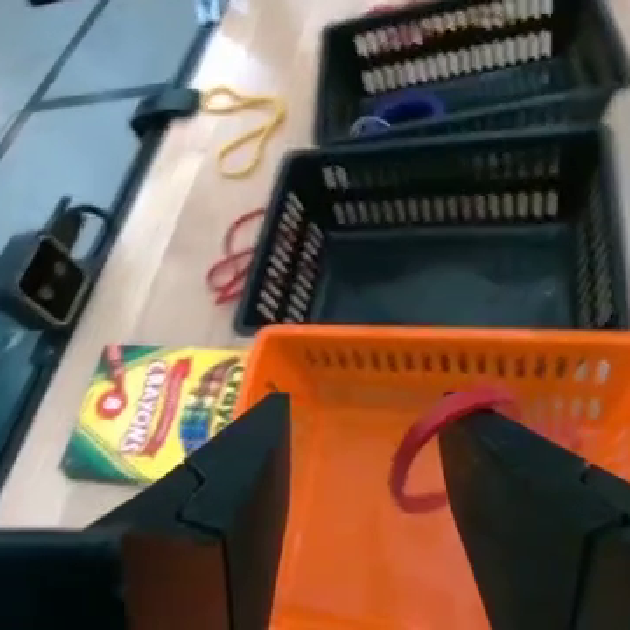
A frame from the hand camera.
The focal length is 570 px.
Is the black tray @ <452, 230> farther from the left or right edge of the photo?
Left.
To approach the black tray @ <452, 230>, should a gripper at the image's centre head right or left in the picture?
Right.
